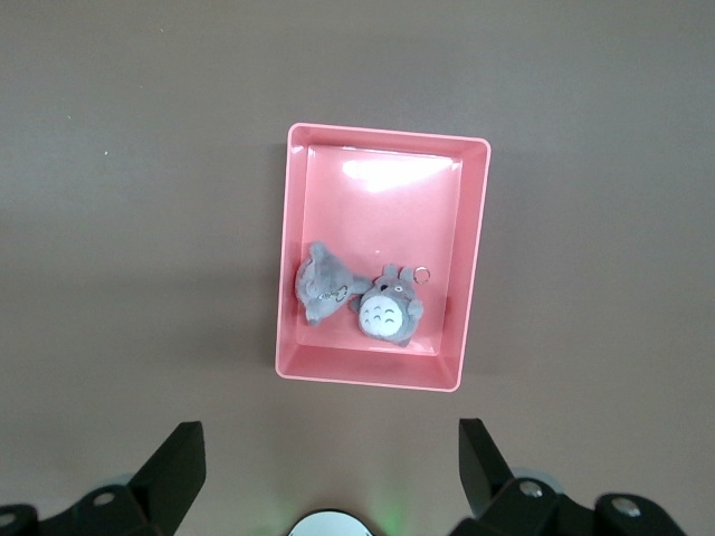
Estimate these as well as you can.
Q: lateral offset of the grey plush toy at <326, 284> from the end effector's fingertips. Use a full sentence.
Compared with the fingertips, the grey plush toy at <326, 284> sits off to the side by 29 mm to the left.
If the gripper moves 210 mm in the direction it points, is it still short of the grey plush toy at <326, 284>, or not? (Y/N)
Y
